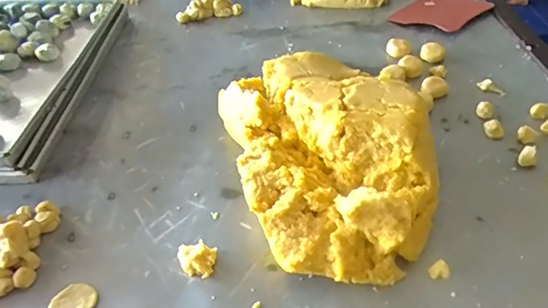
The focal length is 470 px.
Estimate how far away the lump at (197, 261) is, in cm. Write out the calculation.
Endpoints: (177, 256), (216, 256)
Actual span ≈ 4.4 cm
Span in the image = 216 − 177 = 39 px
Depth = focal length × actual span / span in the image = 470 × 4.4 / 39 = 53.0 cm
